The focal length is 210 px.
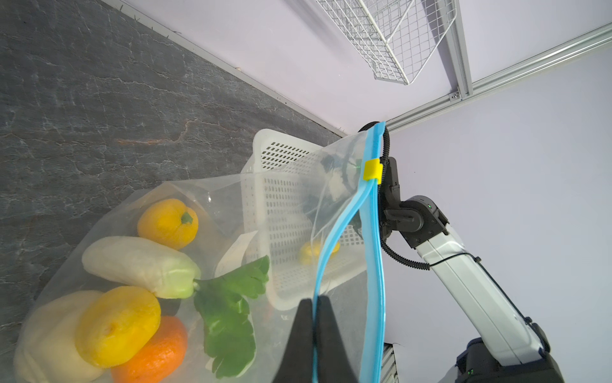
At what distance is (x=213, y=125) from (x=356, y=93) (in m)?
0.429

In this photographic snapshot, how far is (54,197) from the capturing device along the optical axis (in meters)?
0.234

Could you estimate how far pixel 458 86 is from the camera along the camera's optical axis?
63.0cm

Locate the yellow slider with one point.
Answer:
[373, 169]

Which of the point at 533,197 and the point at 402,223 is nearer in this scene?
the point at 402,223

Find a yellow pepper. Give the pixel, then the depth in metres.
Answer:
(168, 222), 0.246 metres

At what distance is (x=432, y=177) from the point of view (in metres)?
0.731

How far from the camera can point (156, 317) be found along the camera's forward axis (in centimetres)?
18.2

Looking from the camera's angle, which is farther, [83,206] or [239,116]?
[239,116]

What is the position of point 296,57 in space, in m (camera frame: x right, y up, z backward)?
(-0.030, 0.280, -0.491)

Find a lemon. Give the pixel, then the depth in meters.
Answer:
[117,326], 0.162 meters

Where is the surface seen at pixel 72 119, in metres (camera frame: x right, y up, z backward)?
(-0.285, 0.077, -0.258)

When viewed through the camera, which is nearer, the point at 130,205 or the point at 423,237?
the point at 130,205

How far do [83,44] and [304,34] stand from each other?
13.70 inches

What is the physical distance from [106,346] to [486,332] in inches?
17.44

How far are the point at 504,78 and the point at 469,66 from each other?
0.565 ft

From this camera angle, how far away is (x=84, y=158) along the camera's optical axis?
25.8 cm

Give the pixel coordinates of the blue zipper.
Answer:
[372,232]

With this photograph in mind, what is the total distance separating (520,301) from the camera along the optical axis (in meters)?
0.577

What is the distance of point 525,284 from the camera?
0.572 metres

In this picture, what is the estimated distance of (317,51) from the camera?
19.07 inches
